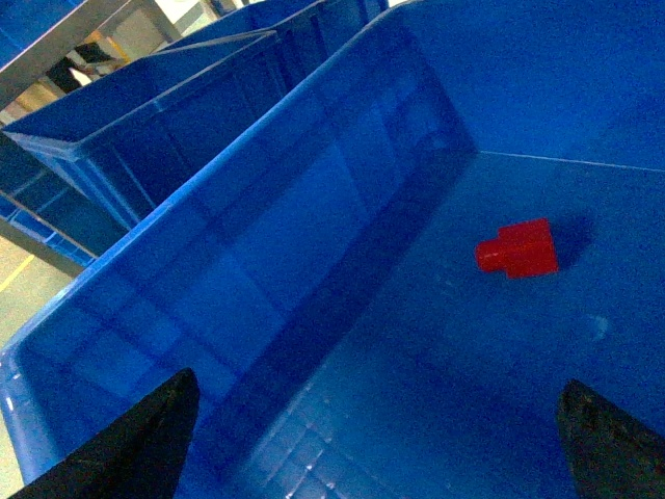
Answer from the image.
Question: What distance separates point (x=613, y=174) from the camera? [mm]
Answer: 333

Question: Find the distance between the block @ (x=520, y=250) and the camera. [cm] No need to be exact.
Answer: 31

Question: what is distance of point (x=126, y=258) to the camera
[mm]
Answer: 262

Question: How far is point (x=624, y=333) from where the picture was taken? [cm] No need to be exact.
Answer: 27

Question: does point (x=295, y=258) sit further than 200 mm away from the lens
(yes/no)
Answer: Yes

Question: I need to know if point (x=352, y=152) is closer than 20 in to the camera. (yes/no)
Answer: Yes

